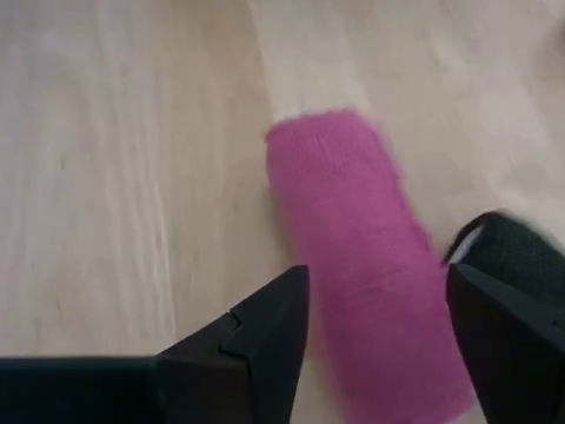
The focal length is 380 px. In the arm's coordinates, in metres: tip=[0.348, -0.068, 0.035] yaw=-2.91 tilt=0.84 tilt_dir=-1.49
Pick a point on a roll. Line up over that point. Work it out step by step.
Roll: pixel (351, 236)
Where the gripper would land: (371, 287)
Error right in the image ≈ -0.005 m
Error up in the image ≈ 0.017 m
Image right, in the arm's axes = (cos(yaw), sin(yaw)) = (cos(-2.91), sin(-2.91)) = (-0.973, -0.230)
Image up, in the arm's axes = (-sin(yaw), cos(yaw)) = (0.230, -0.973)
Move = error right × image right + error up × image up = -0.005 × (-0.973, -0.230) + 0.017 × (0.230, -0.973) = (0.009, -0.015) m
Target = tip + move = (0.348, -0.068) + (0.009, -0.015) = (0.357, -0.083) m
Distance to move = √(0.009² + (-0.015)²) = 0.017 m
Lined up before the move (within 0.02 m)? 0.017 < 0.02, so yes
